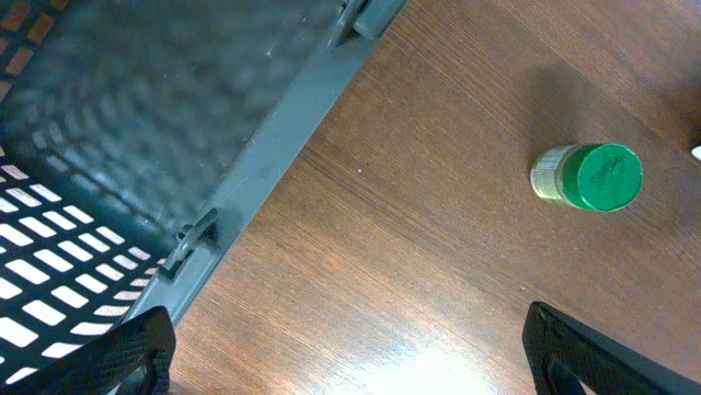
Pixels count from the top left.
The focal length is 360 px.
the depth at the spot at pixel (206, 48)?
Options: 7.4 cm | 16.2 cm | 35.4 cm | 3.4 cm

35.4 cm

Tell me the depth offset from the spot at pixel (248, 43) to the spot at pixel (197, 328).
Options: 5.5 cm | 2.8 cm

5.5 cm

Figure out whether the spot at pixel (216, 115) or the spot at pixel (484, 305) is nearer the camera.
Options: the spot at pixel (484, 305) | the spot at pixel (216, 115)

the spot at pixel (216, 115)

